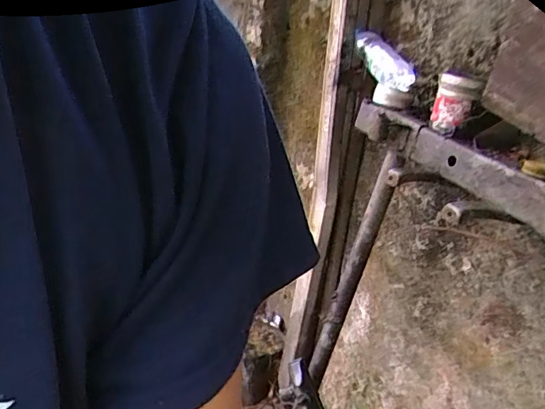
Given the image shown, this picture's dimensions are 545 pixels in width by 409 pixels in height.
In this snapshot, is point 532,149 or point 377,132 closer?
point 532,149

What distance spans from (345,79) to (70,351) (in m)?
1.091

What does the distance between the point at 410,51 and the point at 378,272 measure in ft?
1.887

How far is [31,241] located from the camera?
0.595 ft

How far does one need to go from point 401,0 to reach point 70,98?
1.104 metres

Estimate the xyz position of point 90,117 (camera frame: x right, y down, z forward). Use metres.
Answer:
(-0.070, -0.033, 0.193)

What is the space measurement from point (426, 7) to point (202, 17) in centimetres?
96.7

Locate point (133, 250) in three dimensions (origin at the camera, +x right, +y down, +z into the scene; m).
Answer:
(-0.058, 0.019, 0.212)

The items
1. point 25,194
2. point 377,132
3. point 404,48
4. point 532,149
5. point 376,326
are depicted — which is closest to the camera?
point 25,194

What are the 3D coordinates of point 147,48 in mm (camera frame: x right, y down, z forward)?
(-52, -65, 210)

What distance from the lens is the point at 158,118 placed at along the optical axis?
20.9cm

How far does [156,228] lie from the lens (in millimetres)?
214

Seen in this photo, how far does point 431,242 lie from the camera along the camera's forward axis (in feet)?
3.659

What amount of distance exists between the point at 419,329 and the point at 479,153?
1.730ft

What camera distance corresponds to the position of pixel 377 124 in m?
1.017

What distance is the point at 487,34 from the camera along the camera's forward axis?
0.941 meters

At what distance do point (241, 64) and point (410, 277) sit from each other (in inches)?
41.06

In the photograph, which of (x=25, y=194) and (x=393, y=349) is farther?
(x=393, y=349)

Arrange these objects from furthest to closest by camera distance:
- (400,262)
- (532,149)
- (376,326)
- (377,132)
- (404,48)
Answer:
(376,326), (400,262), (404,48), (377,132), (532,149)

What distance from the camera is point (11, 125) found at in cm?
17.2

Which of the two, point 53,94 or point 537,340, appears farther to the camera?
point 537,340

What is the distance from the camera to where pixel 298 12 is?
1.477 m

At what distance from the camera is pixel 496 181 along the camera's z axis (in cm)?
81.2
